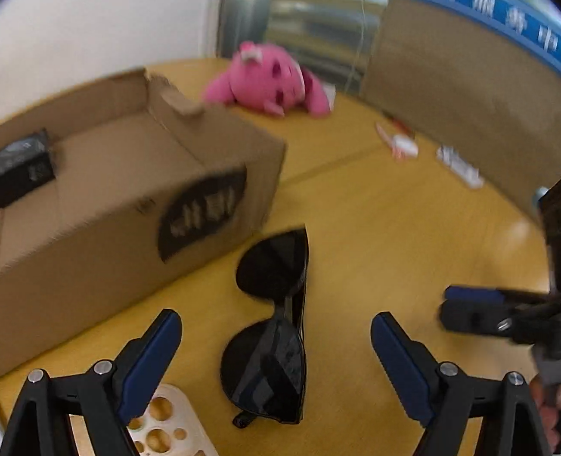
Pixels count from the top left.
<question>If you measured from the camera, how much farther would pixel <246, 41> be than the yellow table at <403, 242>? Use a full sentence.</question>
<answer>The offset in depth of pixel <246, 41> relative to the yellow table at <403, 242> is 52.4 cm.</answer>
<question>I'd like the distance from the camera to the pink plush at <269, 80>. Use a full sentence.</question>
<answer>The depth of the pink plush at <269, 80> is 38.0 cm.</answer>
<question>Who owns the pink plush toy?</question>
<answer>Can't tell from the photo.</answer>
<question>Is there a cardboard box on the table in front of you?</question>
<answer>Yes, there's a cardboard box on the left.</answer>
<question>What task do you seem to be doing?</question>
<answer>Probably picking up the sunglasses.</answer>
